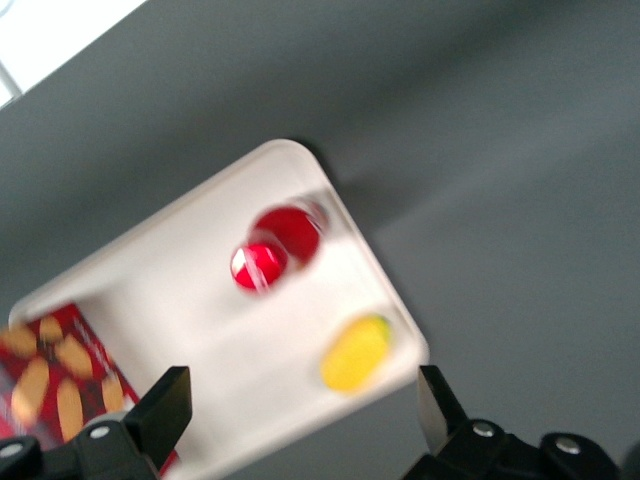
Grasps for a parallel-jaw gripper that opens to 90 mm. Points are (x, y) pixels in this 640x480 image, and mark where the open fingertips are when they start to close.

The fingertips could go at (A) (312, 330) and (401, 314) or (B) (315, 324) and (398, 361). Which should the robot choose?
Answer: B

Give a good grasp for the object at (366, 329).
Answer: [[326, 327], [384, 365]]

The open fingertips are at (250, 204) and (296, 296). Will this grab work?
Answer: Yes

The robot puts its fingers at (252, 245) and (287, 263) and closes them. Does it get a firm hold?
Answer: No

